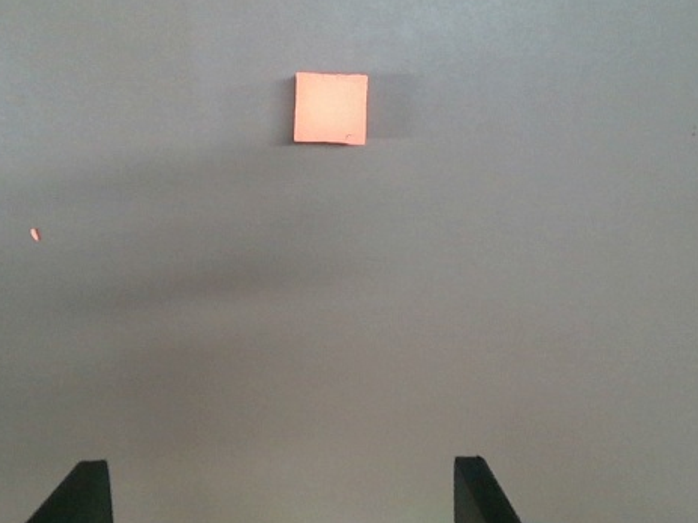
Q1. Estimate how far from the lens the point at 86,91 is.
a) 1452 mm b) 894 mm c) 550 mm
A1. c)

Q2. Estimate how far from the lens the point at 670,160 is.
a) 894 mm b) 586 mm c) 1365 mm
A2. b)

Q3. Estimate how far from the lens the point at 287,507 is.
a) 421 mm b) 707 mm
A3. b)

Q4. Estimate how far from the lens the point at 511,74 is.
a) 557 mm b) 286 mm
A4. a)

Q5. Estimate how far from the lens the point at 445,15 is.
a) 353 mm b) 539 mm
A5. b)

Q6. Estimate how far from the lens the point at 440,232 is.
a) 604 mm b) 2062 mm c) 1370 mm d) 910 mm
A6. a)

